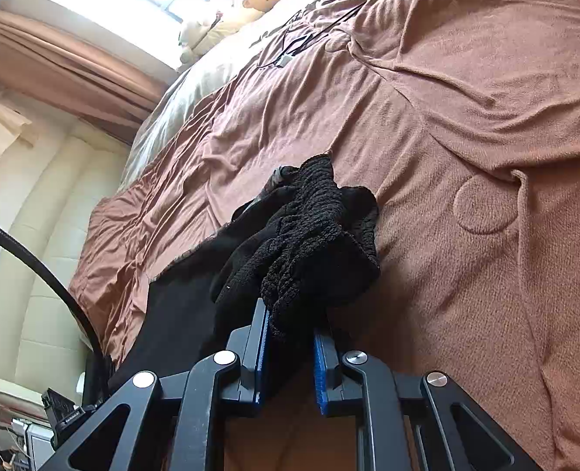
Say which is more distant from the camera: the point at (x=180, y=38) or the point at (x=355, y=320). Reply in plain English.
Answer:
Ranking the point at (x=180, y=38) and the point at (x=355, y=320) by depth, the farther comes out as the point at (x=180, y=38).
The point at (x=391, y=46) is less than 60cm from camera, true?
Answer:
yes
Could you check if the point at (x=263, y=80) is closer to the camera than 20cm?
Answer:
no
